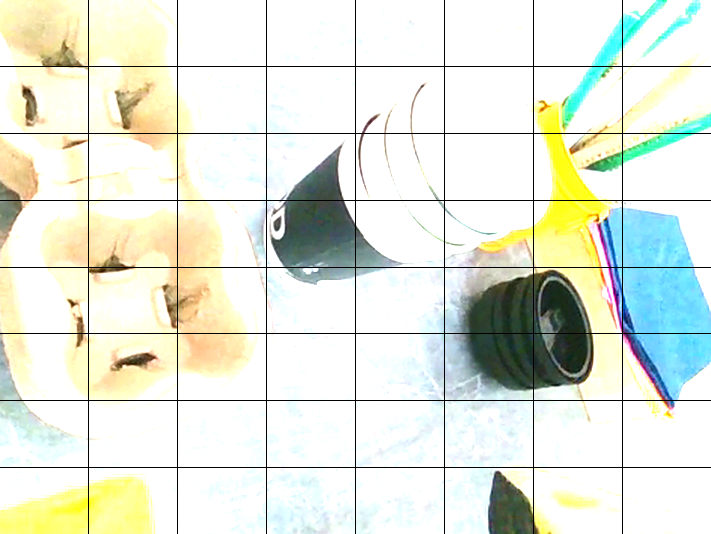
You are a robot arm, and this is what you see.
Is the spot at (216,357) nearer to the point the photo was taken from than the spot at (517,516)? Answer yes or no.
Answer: No.
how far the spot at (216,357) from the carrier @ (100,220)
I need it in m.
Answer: ~0.080 m.
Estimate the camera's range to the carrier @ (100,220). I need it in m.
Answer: ~0.244 m.
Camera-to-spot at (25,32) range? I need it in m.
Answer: ~0.265 m.
